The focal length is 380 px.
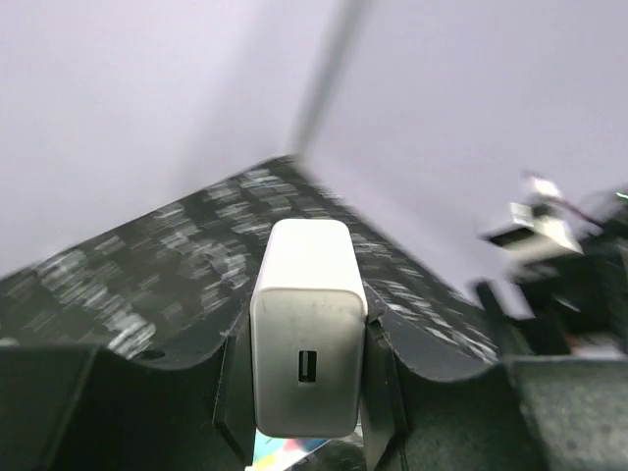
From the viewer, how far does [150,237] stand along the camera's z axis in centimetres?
70.1

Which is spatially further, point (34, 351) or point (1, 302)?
point (1, 302)

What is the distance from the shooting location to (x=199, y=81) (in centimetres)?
62.1

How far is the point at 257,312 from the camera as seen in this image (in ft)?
0.336

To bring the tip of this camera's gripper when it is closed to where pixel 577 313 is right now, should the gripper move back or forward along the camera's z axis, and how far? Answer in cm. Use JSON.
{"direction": "forward", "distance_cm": 19.6}

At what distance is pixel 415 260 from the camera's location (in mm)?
918

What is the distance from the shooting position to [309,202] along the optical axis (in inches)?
36.33

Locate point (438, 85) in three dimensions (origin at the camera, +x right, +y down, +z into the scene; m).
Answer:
(0.252, -0.315, 0.781)

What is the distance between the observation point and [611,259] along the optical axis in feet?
1.019

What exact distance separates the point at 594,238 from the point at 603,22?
44.0 centimetres

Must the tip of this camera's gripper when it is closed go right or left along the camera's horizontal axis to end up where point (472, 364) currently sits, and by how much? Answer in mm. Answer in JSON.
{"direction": "right", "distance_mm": 31}

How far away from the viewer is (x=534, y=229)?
1.125 feet

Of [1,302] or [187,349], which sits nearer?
[187,349]

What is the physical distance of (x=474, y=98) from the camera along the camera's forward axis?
75.1 centimetres

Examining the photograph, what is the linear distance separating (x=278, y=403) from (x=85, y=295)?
59.1 cm

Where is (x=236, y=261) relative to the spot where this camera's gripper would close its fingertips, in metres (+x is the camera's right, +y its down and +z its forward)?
(-0.148, 0.024, 0.584)

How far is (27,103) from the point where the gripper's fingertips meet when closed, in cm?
46.9

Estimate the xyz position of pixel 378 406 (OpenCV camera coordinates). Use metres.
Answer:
(0.016, 0.042, 0.095)

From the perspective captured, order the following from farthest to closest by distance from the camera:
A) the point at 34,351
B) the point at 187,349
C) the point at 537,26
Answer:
the point at 537,26
the point at 187,349
the point at 34,351

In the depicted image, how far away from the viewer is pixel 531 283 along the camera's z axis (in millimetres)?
362

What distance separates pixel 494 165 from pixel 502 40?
23.1 cm

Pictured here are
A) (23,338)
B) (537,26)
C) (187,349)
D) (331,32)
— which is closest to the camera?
(187,349)

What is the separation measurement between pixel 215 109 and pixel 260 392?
26.43 inches

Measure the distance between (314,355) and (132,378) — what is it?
0.231 ft

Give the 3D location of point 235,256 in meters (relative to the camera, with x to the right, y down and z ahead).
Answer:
(-0.153, 0.034, 0.740)

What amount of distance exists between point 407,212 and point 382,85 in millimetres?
302

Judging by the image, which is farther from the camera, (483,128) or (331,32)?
(331,32)
